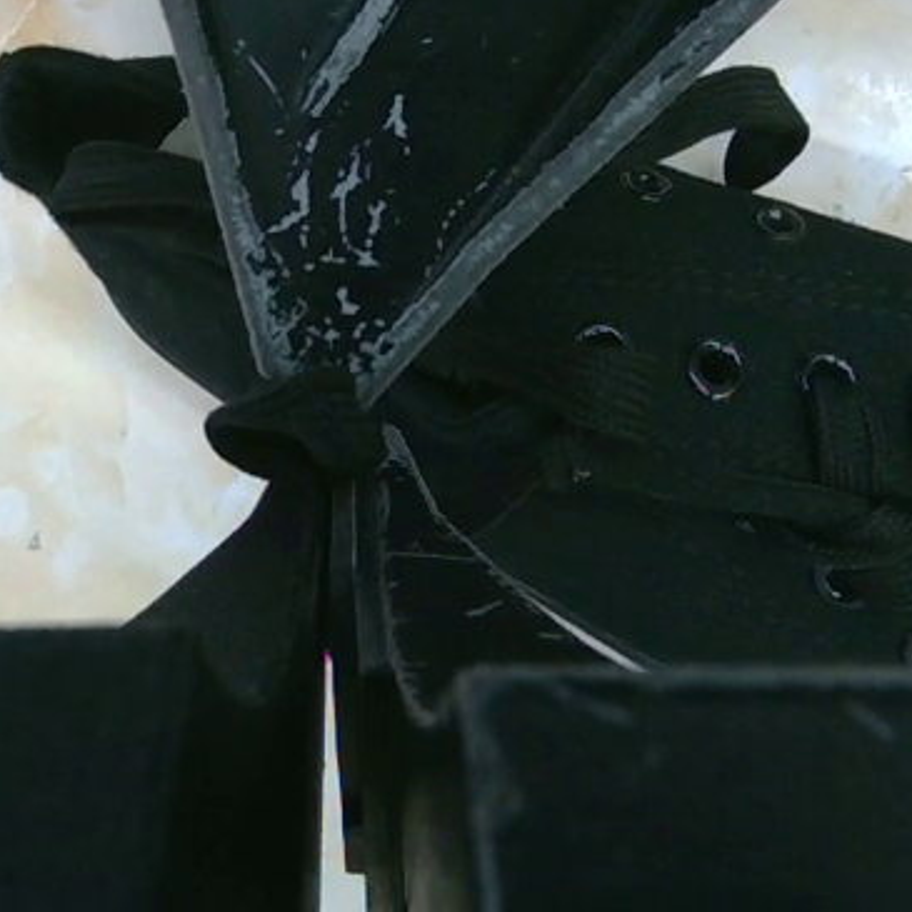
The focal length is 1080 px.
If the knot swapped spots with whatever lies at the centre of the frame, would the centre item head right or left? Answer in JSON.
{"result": "left"}
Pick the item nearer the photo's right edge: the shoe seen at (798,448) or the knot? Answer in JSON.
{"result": "the shoe"}
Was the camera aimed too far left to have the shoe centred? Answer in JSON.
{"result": "yes"}
